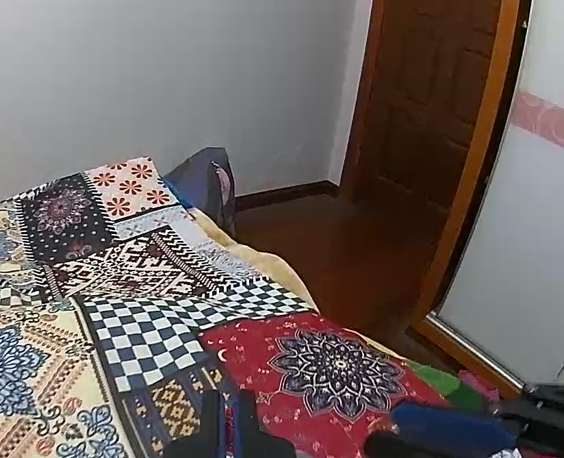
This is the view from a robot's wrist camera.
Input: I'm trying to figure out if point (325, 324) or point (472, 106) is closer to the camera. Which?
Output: point (325, 324)
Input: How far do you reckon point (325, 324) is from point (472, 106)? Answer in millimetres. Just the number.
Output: 1583
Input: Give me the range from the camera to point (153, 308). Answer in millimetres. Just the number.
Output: 400
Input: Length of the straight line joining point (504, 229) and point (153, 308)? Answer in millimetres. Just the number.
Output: 1041
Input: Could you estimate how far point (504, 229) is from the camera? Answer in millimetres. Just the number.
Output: 1093
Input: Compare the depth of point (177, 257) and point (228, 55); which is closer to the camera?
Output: point (177, 257)
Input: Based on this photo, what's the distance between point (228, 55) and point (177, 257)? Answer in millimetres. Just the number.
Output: 1238
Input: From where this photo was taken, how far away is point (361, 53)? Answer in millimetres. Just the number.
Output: 2015
